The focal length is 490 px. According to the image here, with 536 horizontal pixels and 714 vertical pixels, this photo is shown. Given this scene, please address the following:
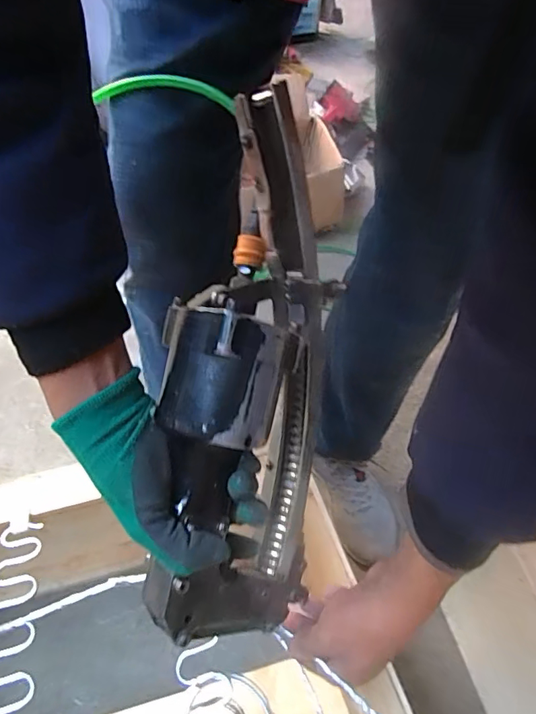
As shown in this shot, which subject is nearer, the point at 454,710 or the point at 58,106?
the point at 58,106

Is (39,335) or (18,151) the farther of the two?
(39,335)

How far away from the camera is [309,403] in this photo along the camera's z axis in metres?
0.412

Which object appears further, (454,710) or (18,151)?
(454,710)

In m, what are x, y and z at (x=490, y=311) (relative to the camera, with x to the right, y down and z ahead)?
(0.119, -0.023, 0.272)

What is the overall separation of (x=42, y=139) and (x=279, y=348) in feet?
0.618

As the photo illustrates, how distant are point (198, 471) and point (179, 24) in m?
0.366

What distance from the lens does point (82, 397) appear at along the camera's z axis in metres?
0.318

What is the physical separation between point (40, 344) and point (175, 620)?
0.218 metres

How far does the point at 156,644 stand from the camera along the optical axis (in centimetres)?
67.9

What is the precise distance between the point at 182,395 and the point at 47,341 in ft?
0.305

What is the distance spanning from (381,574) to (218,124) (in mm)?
421

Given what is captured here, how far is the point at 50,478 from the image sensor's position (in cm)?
58.6

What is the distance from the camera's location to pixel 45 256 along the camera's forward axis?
0.913ft

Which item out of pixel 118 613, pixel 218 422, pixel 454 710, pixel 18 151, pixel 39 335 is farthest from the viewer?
pixel 118 613

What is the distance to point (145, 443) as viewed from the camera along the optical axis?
13.18 inches

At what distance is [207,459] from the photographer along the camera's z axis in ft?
1.155

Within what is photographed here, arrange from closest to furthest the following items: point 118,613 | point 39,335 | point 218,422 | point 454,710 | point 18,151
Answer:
point 18,151, point 39,335, point 218,422, point 454,710, point 118,613

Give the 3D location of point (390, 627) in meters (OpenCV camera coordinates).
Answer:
(0.088, 0.196, 0.343)

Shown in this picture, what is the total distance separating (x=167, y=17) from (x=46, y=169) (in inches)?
9.28

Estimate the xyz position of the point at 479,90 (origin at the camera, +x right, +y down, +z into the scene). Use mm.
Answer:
(153, -193, 382)

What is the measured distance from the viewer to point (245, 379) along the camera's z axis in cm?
32.9

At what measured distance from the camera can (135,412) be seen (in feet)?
1.109
